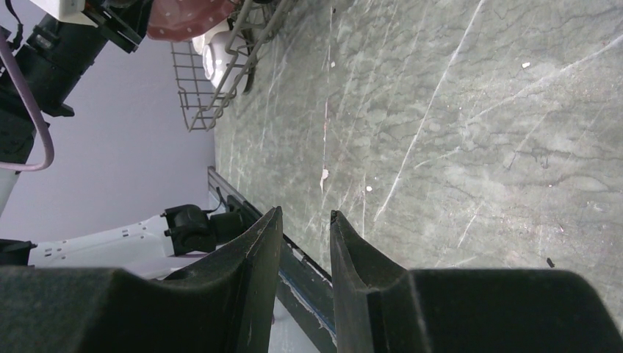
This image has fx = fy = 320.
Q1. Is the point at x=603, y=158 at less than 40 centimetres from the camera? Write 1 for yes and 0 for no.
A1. 1

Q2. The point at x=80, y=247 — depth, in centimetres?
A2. About 50.1 centimetres.

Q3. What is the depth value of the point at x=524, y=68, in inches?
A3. Close to 7.5 inches.

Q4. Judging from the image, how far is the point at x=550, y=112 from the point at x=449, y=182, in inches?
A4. About 3.2 inches.

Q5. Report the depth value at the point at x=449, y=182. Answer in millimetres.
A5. It's about 243 millimetres away.

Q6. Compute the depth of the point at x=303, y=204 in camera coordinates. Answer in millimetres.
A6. Around 443 millimetres.

